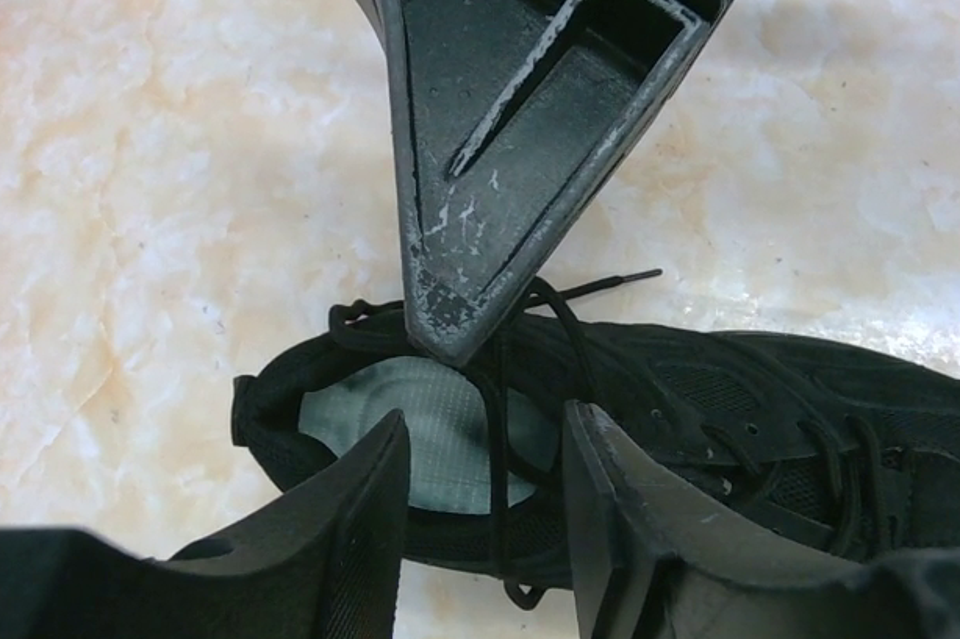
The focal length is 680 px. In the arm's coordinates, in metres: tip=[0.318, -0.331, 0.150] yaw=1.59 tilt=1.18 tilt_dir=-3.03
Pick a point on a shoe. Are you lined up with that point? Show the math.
Shoe: at (871, 455)
Spot straight below the gripper: (530, 448)
Gap right in the image ~ 0.091 m
Gap up in the image ~ -0.003 m
Image right, in the arm's axes = (cos(yaw), sin(yaw)) = (cos(1.59), sin(1.59)) = (-0.019, 1.000)
Image up, in the arm's axes = (-sin(yaw), cos(yaw)) = (-1.000, -0.019)
Move = gap right * image right + gap up * image up = 0.091 * (-0.019, 1.000) + (-0.003) * (-1.000, -0.019) = (0.001, 0.091) m
Target = tip + move = (0.318, -0.331) + (0.001, 0.091) = (0.319, -0.240) m
Length of the move = sqrt(0.001**2 + 0.091**2) = 0.091 m
Lined up (within 0.02 m)? 0.091 >= 0.02, so no
